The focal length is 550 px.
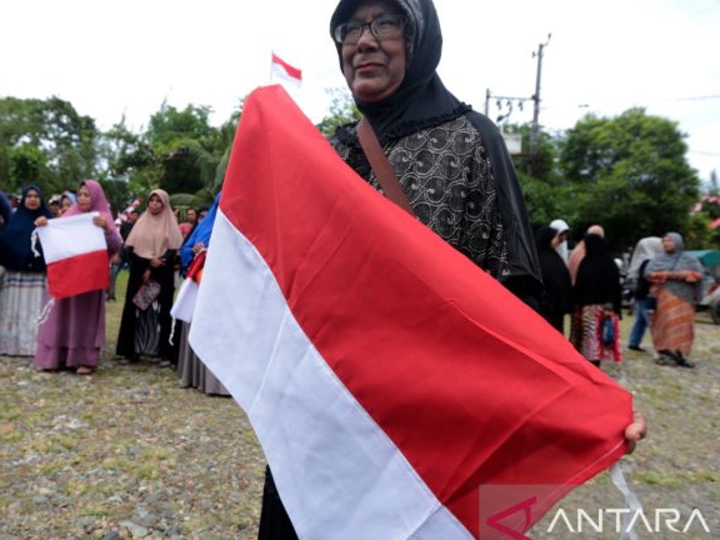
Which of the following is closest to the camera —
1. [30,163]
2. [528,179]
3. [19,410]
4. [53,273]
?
[19,410]

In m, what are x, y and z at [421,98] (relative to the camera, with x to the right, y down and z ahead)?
(0.19, -0.53, 1.69)

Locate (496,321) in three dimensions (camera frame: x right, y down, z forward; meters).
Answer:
(0.29, 0.11, 1.20)

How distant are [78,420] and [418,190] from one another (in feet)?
14.0

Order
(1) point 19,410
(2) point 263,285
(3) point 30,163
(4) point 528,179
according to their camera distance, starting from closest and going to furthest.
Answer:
(2) point 263,285
(1) point 19,410
(3) point 30,163
(4) point 528,179

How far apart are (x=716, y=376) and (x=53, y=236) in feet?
30.2

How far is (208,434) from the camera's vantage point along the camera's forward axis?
455 cm

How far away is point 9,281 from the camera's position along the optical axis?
674 cm

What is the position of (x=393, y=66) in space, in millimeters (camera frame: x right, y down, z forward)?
(97, -596, 1611)

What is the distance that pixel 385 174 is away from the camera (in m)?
1.56

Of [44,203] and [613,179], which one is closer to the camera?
[44,203]

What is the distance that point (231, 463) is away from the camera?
397cm

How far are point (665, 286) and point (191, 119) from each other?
1117 inches

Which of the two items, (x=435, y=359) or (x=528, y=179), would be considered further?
(x=528, y=179)

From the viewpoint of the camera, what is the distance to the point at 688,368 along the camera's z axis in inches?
350

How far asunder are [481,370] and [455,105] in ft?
2.95

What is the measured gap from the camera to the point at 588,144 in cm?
3277

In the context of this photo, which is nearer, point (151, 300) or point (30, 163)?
point (151, 300)

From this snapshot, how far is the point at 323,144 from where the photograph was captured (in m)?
1.50

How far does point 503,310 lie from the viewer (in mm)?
1214

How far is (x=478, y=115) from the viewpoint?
167cm

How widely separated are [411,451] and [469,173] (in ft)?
2.54

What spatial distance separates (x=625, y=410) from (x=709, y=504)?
11.5ft
